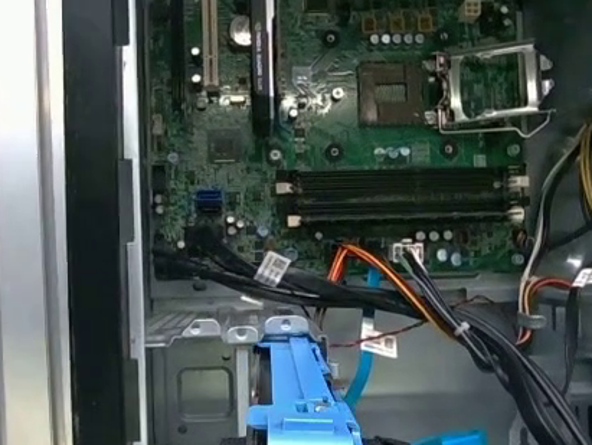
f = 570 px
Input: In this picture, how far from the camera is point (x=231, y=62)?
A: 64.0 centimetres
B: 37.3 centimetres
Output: B
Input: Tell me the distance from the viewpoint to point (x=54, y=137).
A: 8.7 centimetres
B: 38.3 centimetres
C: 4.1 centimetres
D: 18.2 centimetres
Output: B
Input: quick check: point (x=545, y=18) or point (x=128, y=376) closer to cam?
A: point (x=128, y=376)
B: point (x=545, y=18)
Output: A
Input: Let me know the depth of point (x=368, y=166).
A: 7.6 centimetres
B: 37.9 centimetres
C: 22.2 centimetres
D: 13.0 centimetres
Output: B
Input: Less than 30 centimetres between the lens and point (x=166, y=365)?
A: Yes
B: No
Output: B
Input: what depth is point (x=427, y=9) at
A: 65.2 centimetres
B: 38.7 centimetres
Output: B
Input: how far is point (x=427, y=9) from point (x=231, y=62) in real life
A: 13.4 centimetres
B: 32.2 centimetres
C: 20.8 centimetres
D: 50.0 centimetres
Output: A
